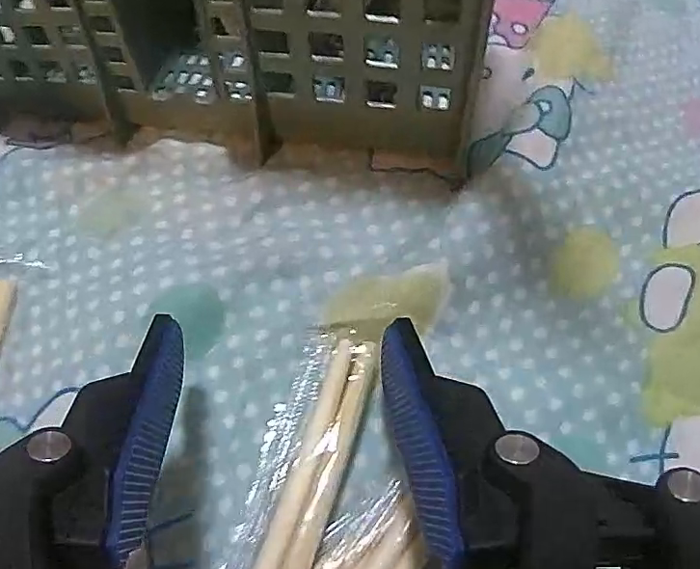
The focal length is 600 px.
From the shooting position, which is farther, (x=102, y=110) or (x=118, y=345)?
(x=102, y=110)

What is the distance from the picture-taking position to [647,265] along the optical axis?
15.0 centimetres

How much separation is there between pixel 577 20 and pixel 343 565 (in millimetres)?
204

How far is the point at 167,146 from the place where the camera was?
0.176 m

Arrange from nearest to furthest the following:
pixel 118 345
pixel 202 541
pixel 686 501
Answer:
pixel 686 501 < pixel 202 541 < pixel 118 345

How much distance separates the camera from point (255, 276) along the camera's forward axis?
0.503 ft

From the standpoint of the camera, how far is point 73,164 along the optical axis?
0.171 m

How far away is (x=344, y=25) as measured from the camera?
0.438 ft

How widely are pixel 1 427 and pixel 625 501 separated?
0.458 feet

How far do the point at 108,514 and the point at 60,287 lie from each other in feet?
0.317

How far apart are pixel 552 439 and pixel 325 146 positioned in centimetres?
10.5

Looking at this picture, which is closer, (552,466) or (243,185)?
(552,466)

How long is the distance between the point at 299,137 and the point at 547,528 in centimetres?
13.4

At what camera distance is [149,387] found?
100mm

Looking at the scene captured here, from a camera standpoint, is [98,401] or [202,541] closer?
[98,401]

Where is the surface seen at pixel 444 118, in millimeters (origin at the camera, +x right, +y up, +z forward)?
(26, 44, 155)

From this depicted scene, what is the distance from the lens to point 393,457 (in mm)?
132

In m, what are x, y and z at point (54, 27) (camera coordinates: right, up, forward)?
(-0.086, 0.073, 0.145)

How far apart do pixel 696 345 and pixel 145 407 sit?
134mm

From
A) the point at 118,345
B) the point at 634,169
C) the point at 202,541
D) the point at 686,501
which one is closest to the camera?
the point at 686,501

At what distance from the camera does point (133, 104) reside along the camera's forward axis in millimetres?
169

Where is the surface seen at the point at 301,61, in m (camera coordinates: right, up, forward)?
(-0.012, 0.058, 0.146)

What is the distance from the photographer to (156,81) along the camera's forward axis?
0.169 meters
